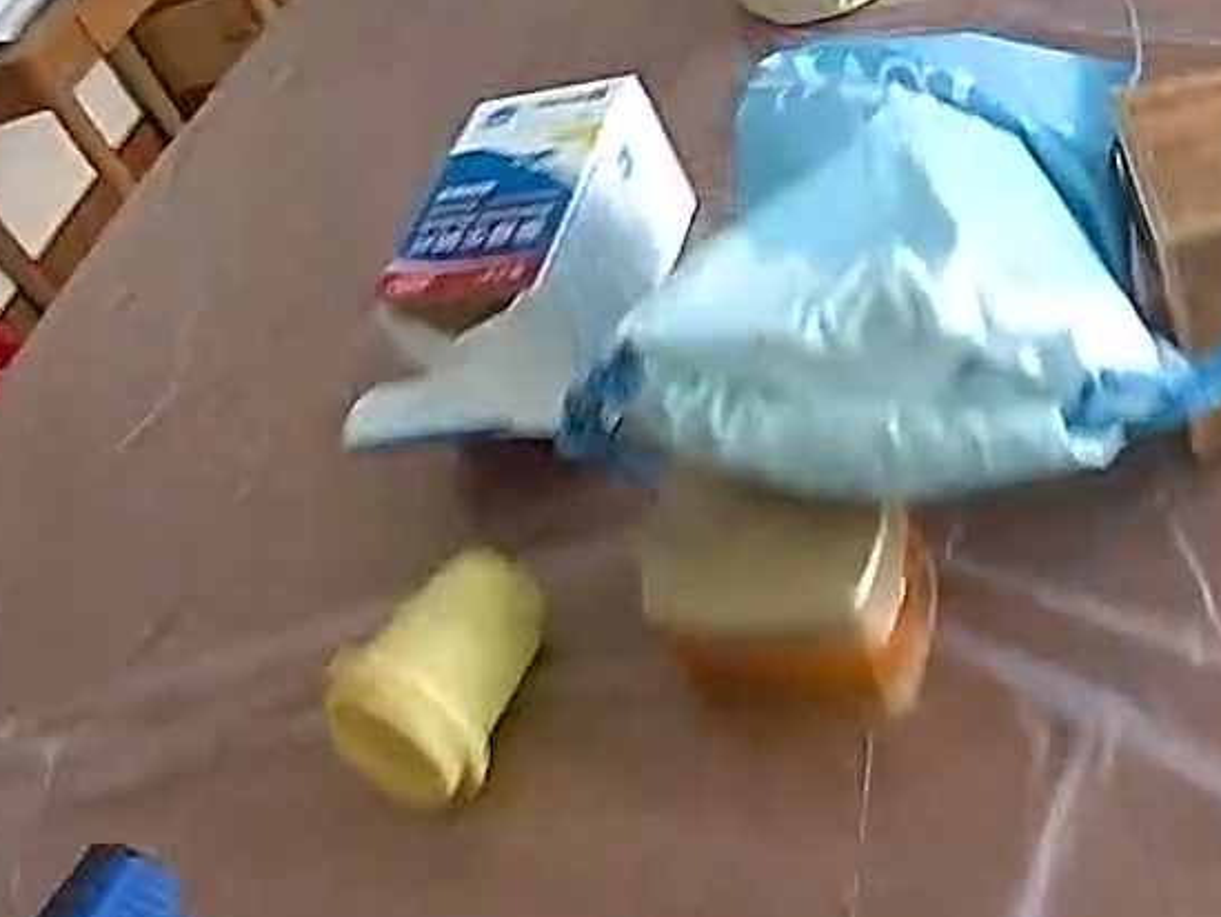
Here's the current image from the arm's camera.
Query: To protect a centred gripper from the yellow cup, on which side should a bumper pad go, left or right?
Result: Left.
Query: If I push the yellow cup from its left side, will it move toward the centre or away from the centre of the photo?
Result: Toward the centre.
